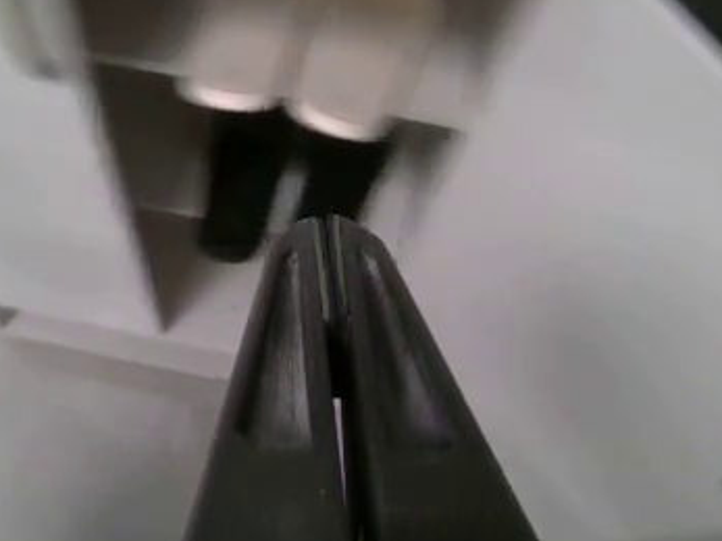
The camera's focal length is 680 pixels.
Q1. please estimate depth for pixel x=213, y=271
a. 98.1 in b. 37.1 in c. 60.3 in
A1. b

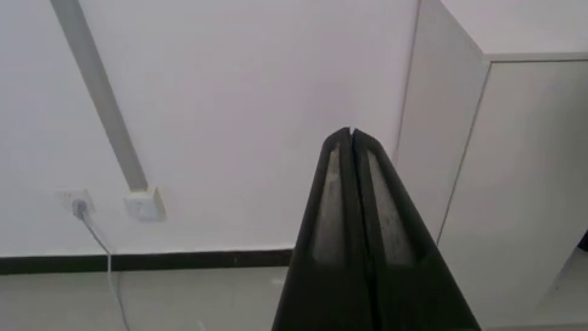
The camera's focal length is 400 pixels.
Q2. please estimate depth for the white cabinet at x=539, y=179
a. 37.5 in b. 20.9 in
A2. b

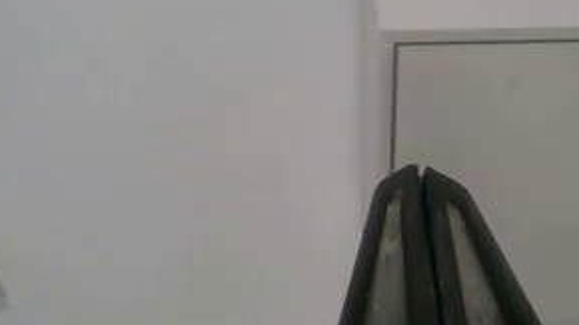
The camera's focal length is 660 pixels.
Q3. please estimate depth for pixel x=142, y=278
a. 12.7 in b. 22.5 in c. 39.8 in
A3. c

